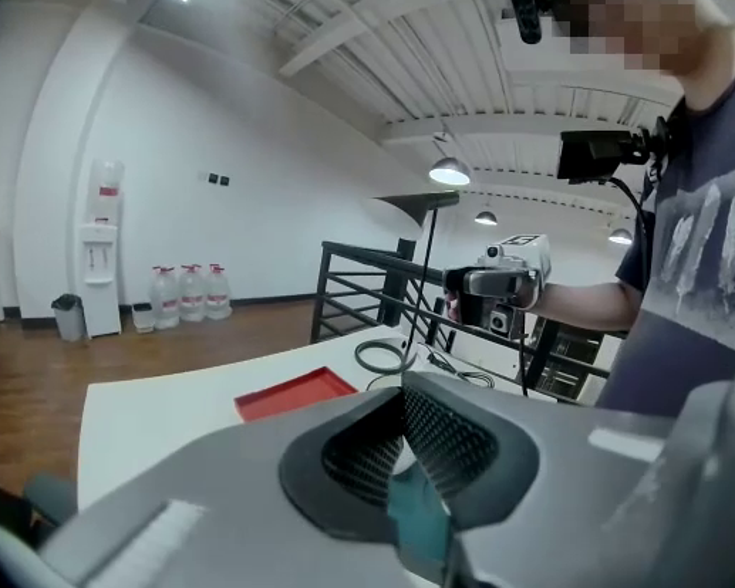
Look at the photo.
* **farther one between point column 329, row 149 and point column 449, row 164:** point column 329, row 149
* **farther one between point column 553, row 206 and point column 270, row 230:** point column 553, row 206
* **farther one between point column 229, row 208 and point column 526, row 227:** point column 526, row 227
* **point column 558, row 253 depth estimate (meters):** 3.33
